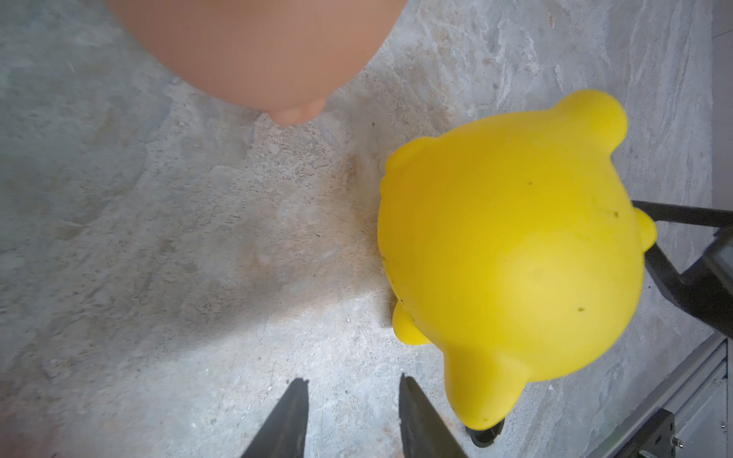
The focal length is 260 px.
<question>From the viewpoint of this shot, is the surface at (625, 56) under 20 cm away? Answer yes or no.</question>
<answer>no</answer>
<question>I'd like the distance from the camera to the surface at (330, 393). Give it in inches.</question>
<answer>about 6.0 in</answer>
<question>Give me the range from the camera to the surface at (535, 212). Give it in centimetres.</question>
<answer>about 7.7 cm</answer>
